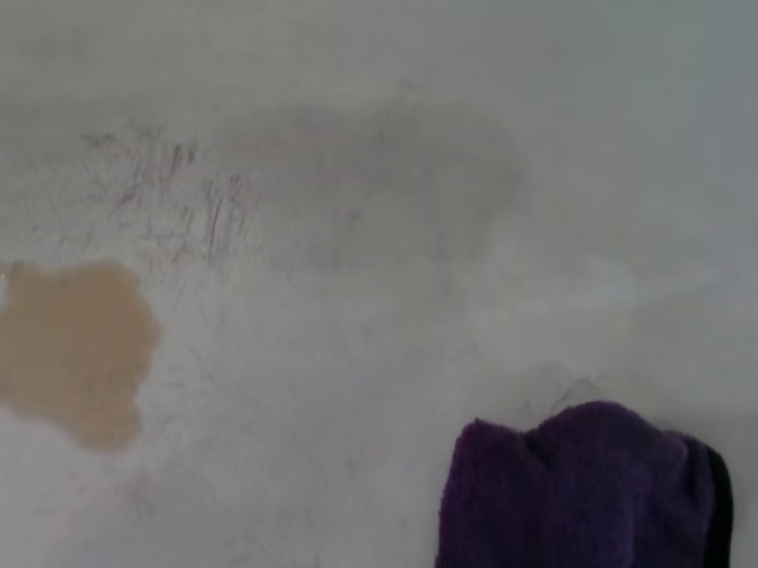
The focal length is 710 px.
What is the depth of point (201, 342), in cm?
23.8
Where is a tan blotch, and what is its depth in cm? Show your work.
Position in the image: (78, 348)
Edge pixels: (80, 264), (80, 444)
Apparent span = 444 - 264 = 180 px
Actual span: about 6.3 cm
Depth = focal length * actual span / apparent span = 710 * 6.3 / 180 = 24.9 cm
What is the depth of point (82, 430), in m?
0.227
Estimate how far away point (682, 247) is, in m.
0.247
